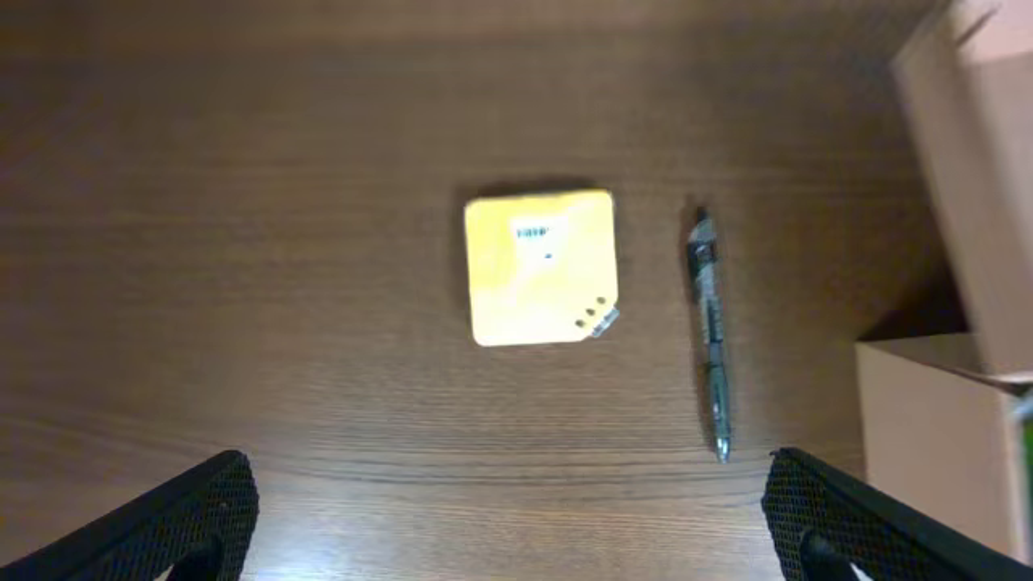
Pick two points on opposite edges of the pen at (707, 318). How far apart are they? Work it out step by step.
Physical size ≈ 14.2 cm
Opposite edges: (698, 210), (720, 463)
Size in the image = √((720 - 698)² + (463 - 210)²) = 254 px
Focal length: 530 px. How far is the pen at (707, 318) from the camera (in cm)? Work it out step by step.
Depth = focal length · physical size / size in the image = 530 · 14.2 / 254 = 29.6 cm
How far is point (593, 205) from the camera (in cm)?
28.1
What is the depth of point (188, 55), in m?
0.314
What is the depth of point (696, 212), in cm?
28.7
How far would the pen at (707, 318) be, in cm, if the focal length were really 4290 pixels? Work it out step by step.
Depth = focal length · physical size / size in the image = 4290 · 14.2 / 254 = 239.8 cm
